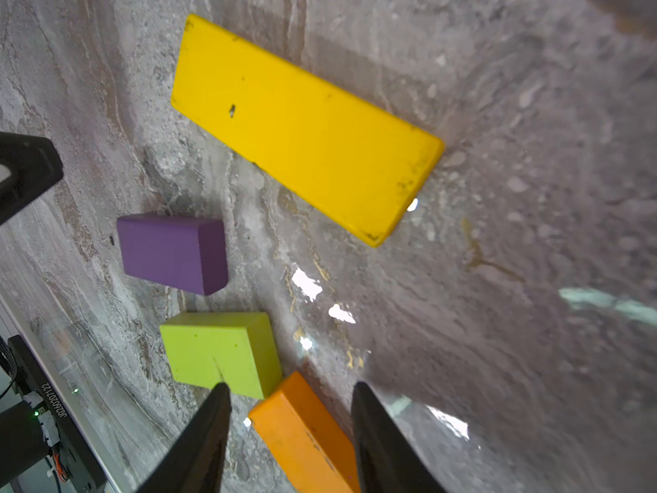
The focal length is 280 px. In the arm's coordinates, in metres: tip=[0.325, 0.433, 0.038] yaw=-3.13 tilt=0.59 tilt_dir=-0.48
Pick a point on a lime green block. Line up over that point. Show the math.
Lime green block: pixel (220, 346)
Where the gripper would land: (316, 365)
Error right in the picture ~ -0.038 m
Error up in the picture ~ 0.003 m
Picture right, in the arm's axes = (cos(yaw), sin(yaw)) = (cos(-3.13), sin(-3.13)) = (-1.000, -0.012)
Picture up, in the arm's axes = (-sin(yaw), cos(yaw)) = (0.012, -1.000)
Move = error right * picture right + error up * picture up = -0.038 * (-1.000, -0.012) + 0.003 * (0.012, -1.000) = (0.038, -0.003) m
New position = tip + move = (0.325, 0.433) + (0.038, -0.003) = (0.363, 0.430) m
Length of the move = sqrt(0.038**2 + (-0.003)**2) = 0.038 m
Already lined up (within 0.02 m)? 0.038 >= 0.02, so no
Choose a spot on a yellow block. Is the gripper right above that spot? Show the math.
Yellow block: pixel (343, 153)
Where the gripper would land: (316, 365)
Error right in the picture ~ 0.015 m
Error up in the picture ~ 0.076 m
Picture right, in the arm's axes = (cos(yaw), sin(yaw)) = (cos(-3.13), sin(-3.13)) = (-1.000, -0.012)
Picture up, in the arm's axes = (-sin(yaw), cos(yaw)) = (0.012, -1.000)
Move = error right * picture right + error up * picture up = 0.015 * (-1.000, -0.012) + 0.076 * (0.012, -1.000) = (-0.014, -0.076) m
New position = tip + move = (0.325, 0.433) + (-0.014, -0.076) = (0.311, 0.357) m
Length of the move = sqrt((-0.014)**2 + (-0.076)**2) = 0.077 m
Lined up (within 0.02 m)? 0.077 >= 0.02, so no
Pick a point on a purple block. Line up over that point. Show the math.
Purple block: pixel (173, 252)
Where the gripper would land: (316, 365)
Error right in the picture ~ -0.062 m
Error up in the picture ~ 0.040 m
Picture right, in the arm's axes = (cos(yaw), sin(yaw)) = (cos(-3.13), sin(-3.13)) = (-1.000, -0.012)
Picture up, in the arm's axes = (-sin(yaw), cos(yaw)) = (0.012, -1.000)
Move = error right * picture right + error up * picture up = -0.062 * (-1.000, -0.012) + 0.040 * (0.012, -1.000) = (0.062, -0.039) m
New position = tip + move = (0.325, 0.433) + (0.062, -0.039) = (0.387, 0.394) m
Length of the move = sqrt(0.062**2 + (-0.039)**2) = 0.073 m
Already lined up (within 0.02 m)? 0.073 >= 0.02, so no
